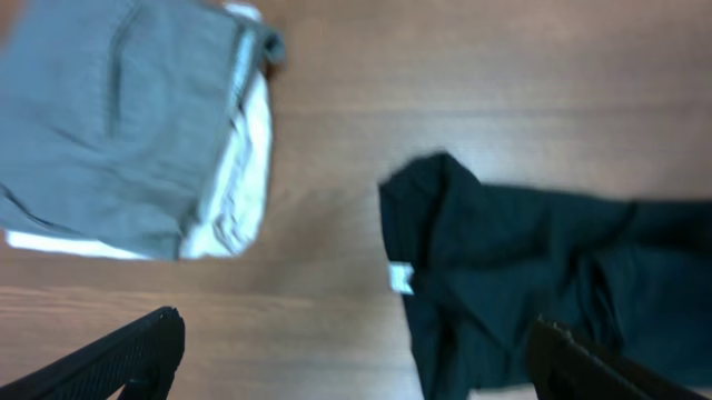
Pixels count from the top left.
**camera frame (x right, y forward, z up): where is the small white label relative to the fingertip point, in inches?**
(2.0, 11.8, -1.6)

